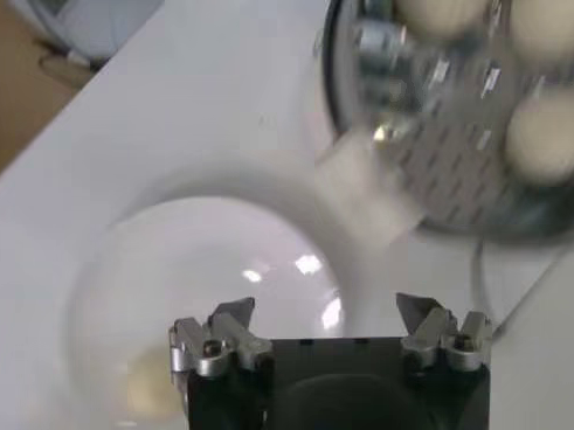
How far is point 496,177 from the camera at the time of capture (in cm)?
34.2

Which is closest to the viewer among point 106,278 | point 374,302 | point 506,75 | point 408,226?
point 408,226

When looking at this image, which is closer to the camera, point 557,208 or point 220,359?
point 220,359

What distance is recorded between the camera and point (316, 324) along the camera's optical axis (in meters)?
0.47

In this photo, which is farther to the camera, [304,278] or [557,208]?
[304,278]

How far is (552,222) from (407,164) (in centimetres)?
13.1

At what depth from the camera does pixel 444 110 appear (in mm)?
332

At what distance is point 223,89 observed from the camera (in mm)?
452

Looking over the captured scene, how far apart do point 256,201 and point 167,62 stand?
0.18m

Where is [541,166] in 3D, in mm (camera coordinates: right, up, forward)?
(220, 42, 315)

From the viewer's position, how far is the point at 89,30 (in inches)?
35.50

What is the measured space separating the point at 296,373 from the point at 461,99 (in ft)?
0.96

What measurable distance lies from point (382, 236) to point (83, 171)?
0.34m

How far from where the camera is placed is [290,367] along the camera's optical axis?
15.0 cm

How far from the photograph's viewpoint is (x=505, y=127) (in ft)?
1.12

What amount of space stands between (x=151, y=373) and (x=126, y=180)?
224mm

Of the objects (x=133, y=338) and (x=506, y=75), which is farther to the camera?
(x=133, y=338)

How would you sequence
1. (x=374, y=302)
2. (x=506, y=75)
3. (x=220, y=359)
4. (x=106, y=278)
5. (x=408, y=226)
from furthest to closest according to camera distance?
(x=374, y=302), (x=106, y=278), (x=506, y=75), (x=408, y=226), (x=220, y=359)

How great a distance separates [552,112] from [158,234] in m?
0.41

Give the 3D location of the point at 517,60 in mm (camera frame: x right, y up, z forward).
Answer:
(210, 141, 336)

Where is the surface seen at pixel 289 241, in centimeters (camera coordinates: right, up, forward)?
(0.4, -3.1, 45.6)

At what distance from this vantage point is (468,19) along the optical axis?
32.0cm

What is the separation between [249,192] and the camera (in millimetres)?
466
